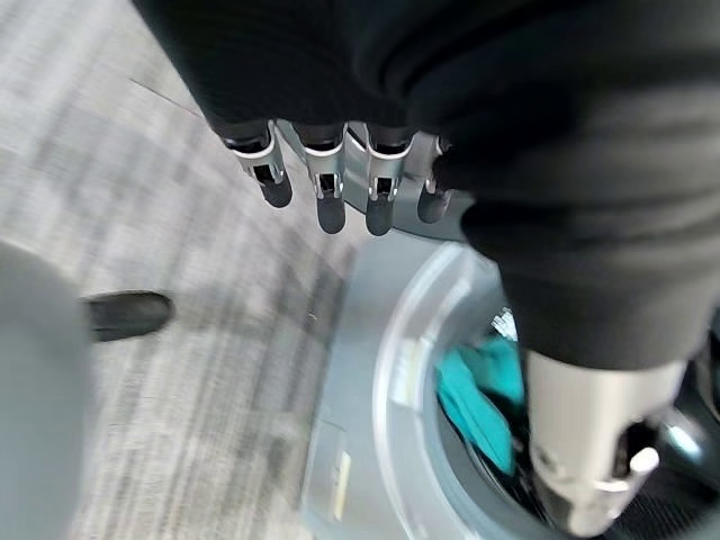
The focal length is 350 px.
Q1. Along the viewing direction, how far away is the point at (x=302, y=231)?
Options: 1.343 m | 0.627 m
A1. 0.627 m

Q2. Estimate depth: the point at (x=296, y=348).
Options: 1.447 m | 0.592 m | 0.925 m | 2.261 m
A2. 0.592 m

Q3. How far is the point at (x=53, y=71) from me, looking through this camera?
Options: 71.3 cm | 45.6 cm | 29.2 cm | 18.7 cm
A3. 45.6 cm

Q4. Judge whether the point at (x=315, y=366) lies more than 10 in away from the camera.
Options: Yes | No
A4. Yes

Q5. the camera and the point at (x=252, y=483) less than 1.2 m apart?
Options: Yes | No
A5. Yes

